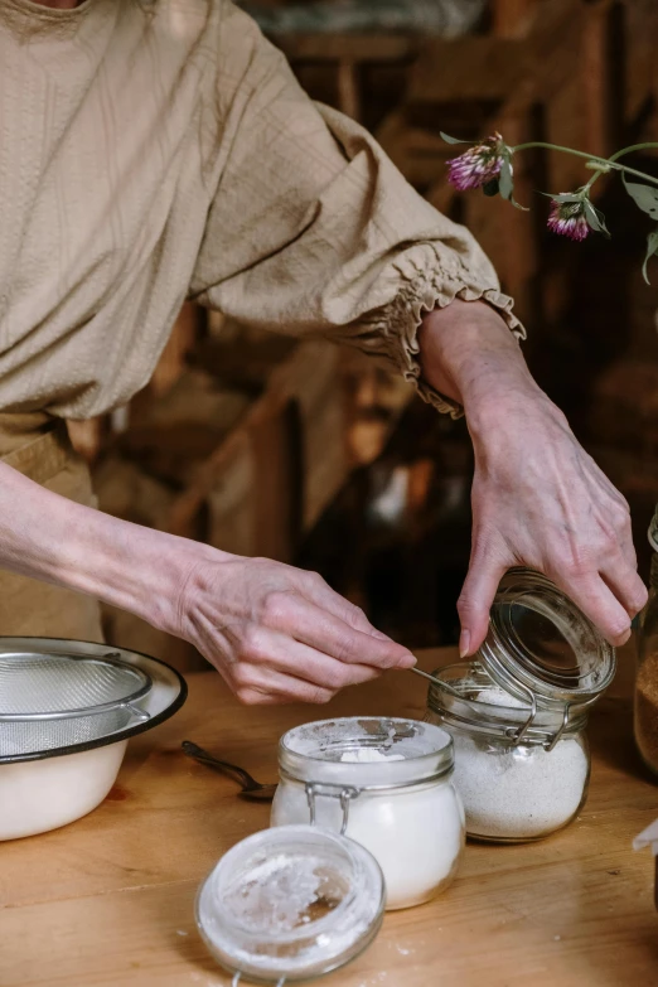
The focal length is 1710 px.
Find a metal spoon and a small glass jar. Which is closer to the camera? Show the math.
Metal spoon: pixel (232, 773), depth: about 99.2 cm
Small glass jar: pixel (525, 712), depth: about 87.2 cm
Compare the depths: 87.2 < 99.2
Closer: small glass jar
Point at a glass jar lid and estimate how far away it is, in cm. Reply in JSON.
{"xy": [290, 904], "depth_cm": 75.9}
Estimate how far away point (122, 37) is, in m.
1.166
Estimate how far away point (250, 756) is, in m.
1.020
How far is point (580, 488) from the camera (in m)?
0.951
